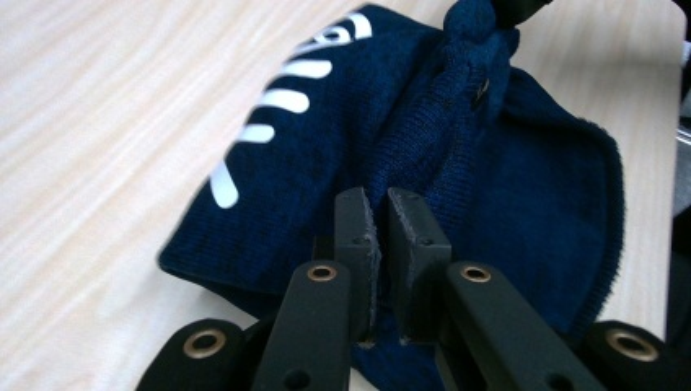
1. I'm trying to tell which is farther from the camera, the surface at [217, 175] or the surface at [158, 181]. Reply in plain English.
In terms of distance to the camera, between the surface at [217, 175] and the surface at [158, 181] the larger belongs to the surface at [158, 181].
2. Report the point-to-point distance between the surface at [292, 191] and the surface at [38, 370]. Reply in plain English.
The direct distance between the surface at [292, 191] and the surface at [38, 370] works out to 5.4 inches.
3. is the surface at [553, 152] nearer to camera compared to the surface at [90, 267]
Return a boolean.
False
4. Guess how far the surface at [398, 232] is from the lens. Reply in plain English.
The range from the camera to the surface at [398, 232] is 3.4 inches.
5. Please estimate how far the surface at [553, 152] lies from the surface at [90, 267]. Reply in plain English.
Going straight from the surface at [553, 152] to the surface at [90, 267] covers 10.1 inches.
